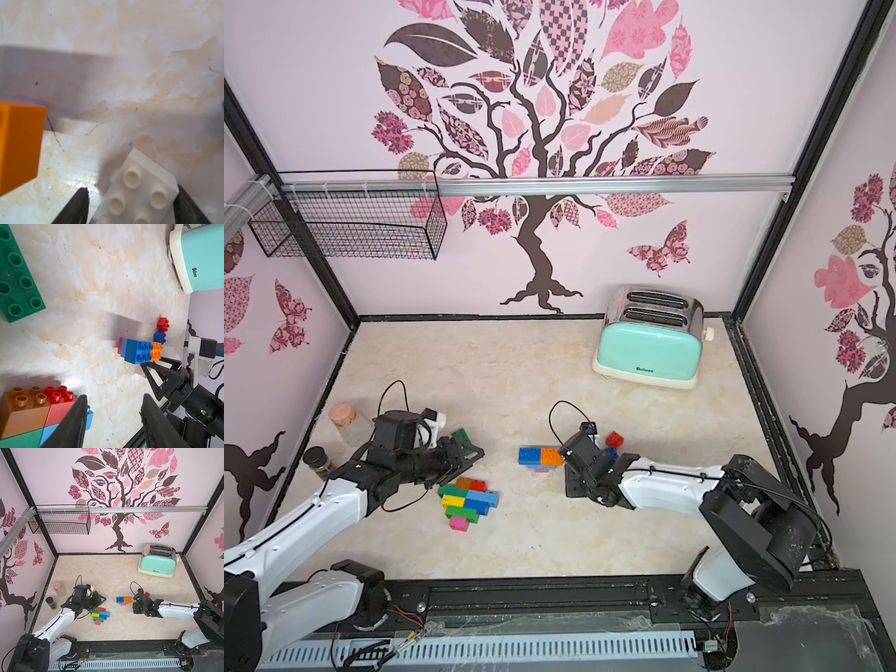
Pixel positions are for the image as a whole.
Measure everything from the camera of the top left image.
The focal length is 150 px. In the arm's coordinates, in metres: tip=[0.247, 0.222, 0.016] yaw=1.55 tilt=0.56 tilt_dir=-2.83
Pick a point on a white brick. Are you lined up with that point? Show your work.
White brick: at (136, 204)
Going straight down, the gripper lands at: (131, 196)
Offset right in the image ≈ 0.006 m
Offset up in the image ≈ 0.002 m
Image right, in the arm's axes = (cos(yaw), sin(yaw)) = (cos(1.55), sin(1.55)) = (0.021, 1.000)
Image up, in the arm's axes = (-sin(yaw), cos(yaw)) = (-1.000, 0.021)
Move = offset right · image right + offset up · image up = 0.006 · (0.021, 1.000) + 0.002 · (-1.000, 0.021) = (-0.002, 0.006) m
Target = tip + move = (0.247, 0.222) + (-0.002, 0.006) = (0.245, 0.228) m
Distance to move = √((-0.002)² + 0.006²) = 0.006 m
Lined up (within 0.02 m)? 0.006 < 0.02, so yes
